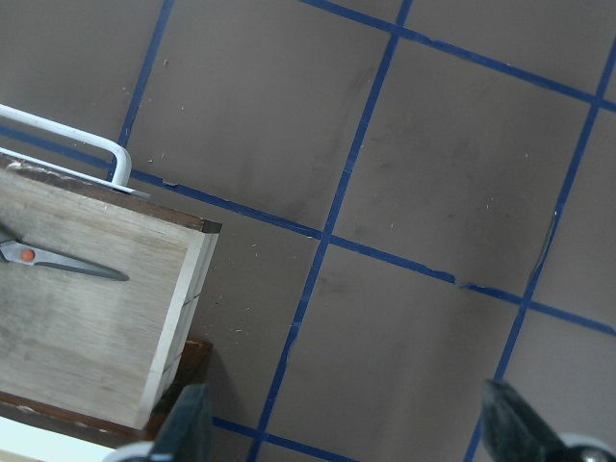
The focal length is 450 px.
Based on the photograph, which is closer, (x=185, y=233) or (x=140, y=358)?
(x=185, y=233)

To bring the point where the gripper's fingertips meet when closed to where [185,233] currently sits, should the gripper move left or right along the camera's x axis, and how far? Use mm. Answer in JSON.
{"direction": "left", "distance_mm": 103}

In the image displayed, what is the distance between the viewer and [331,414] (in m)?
0.511

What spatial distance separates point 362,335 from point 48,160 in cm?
39.8

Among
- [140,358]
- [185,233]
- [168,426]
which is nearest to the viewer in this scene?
[168,426]

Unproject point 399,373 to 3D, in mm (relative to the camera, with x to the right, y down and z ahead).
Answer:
(103, 161, 509)

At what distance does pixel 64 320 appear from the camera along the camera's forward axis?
0.369 meters

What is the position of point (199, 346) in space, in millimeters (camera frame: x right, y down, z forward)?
(-119, 124, 488)

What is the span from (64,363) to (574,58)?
0.590m

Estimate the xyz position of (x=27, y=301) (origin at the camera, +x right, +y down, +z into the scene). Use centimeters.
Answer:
(-23.3, 5.7, 36.8)

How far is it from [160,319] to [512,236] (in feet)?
1.248

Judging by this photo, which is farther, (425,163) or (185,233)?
(425,163)

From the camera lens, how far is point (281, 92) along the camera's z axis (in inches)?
19.14

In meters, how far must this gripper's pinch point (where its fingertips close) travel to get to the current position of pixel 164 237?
0.253

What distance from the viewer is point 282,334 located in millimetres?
504

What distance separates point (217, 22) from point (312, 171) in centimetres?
19.0

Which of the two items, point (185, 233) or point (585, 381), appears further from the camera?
point (585, 381)

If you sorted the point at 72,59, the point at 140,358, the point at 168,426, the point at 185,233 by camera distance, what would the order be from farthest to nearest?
the point at 72,59, the point at 140,358, the point at 185,233, the point at 168,426

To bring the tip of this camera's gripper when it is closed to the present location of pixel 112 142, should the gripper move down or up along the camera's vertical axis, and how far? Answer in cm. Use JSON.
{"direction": "up", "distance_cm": 12.5}

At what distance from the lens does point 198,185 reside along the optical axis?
49.2cm

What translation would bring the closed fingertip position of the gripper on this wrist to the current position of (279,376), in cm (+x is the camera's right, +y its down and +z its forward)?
(-4.6, 10.6, 34.6)

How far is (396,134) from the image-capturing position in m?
0.491

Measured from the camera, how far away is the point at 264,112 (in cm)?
48.7

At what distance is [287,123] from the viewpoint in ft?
1.602

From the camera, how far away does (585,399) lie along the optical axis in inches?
20.24

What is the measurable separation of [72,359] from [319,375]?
255mm

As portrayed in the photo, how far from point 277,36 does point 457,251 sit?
1.011 feet
